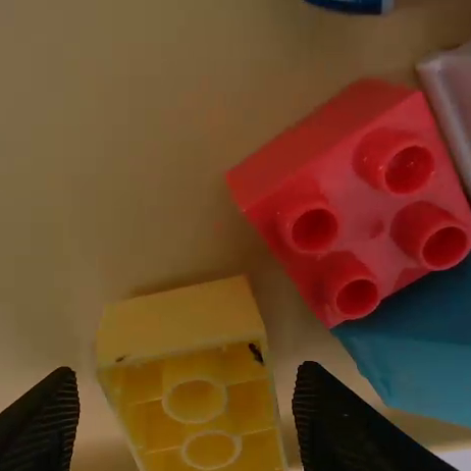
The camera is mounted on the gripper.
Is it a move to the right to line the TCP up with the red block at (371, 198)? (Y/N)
Y

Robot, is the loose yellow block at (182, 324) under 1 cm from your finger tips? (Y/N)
N

